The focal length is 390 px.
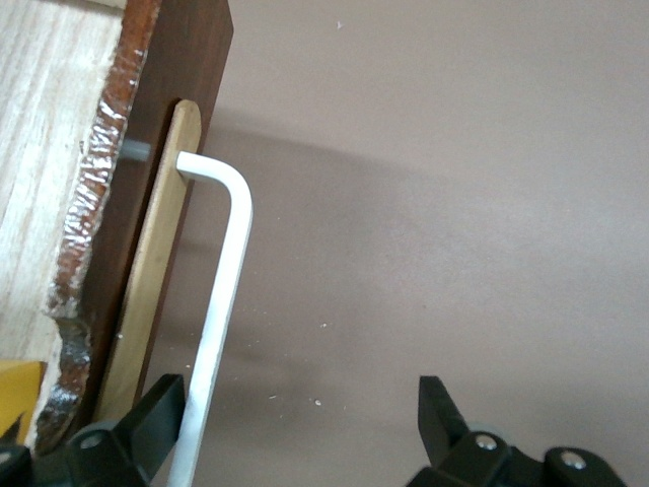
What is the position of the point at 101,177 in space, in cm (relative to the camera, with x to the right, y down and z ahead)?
(-6.5, -2.0, 11.2)

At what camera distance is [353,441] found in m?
0.28

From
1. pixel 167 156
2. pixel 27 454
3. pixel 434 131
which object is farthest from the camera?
pixel 434 131

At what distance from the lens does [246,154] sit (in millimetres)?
300

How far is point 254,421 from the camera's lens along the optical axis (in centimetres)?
27.9

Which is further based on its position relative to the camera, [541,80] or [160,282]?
[541,80]

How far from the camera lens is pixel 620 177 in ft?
1.02

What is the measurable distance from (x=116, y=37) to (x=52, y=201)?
0.09m

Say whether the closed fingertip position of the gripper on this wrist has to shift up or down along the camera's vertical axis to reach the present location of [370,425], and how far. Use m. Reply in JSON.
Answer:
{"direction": "down", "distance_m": 0.066}

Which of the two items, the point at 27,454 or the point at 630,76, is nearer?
the point at 27,454

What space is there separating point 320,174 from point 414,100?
3.77 inches

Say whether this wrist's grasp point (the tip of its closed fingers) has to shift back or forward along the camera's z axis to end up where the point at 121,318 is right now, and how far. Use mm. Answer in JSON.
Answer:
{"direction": "back", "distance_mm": 31}

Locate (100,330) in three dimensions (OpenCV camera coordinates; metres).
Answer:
(-0.072, 0.026, 0.124)

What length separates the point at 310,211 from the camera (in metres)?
0.30

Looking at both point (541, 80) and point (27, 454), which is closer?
point (27, 454)

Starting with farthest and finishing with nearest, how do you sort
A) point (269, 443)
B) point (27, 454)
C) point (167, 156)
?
point (269, 443), point (167, 156), point (27, 454)

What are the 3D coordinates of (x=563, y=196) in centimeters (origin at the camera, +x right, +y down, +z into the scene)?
(18.6, -4.1, 30.8)

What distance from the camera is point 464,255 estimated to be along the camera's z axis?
11.76 inches

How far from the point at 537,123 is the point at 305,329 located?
9.67 inches

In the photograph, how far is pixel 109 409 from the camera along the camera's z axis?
13.5 cm

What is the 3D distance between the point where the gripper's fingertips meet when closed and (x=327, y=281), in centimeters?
13.4

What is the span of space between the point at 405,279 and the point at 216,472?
192mm

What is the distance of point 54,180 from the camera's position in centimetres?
18.6

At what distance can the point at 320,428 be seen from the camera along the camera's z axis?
280 mm

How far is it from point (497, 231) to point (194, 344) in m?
0.24

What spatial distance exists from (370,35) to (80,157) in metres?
0.24

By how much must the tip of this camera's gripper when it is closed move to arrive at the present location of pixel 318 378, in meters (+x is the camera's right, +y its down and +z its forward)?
(0.004, 0.033, 0.120)
